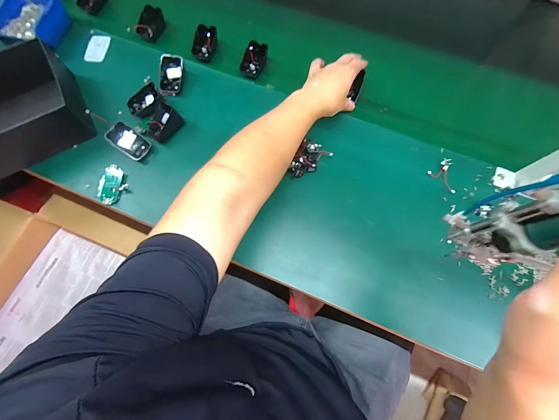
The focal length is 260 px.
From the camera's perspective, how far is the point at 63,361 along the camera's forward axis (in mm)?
168

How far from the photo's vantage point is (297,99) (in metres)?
0.409

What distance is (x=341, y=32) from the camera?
1.077 meters

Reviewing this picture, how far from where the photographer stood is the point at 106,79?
56.0 cm

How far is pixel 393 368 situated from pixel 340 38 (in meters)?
1.167

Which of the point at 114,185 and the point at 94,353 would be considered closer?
the point at 94,353

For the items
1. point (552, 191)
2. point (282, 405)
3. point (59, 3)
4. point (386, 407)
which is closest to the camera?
point (552, 191)

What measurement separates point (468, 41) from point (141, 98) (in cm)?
104.2

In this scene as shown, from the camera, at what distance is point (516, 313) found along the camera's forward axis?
0.192m

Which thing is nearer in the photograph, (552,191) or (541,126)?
(552,191)

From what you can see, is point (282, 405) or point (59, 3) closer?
point (282, 405)

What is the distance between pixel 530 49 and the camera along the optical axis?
2.557ft

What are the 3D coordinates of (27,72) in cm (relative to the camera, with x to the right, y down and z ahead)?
(-52.1, -28.3, 54.4)

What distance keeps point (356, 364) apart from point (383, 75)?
109.1 cm

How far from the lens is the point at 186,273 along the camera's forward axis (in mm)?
245

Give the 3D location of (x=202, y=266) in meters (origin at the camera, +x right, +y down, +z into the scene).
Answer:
(-0.074, 0.054, 0.255)

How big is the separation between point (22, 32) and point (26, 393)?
738 mm

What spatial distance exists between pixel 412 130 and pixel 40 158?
124.1 centimetres

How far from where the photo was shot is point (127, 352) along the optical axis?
0.602 ft

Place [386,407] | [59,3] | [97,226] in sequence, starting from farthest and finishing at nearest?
[97,226] > [59,3] > [386,407]

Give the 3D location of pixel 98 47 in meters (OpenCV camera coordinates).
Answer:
(-0.391, -0.349, 0.568)

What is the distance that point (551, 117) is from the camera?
31.27 inches

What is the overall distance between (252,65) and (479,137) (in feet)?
2.987
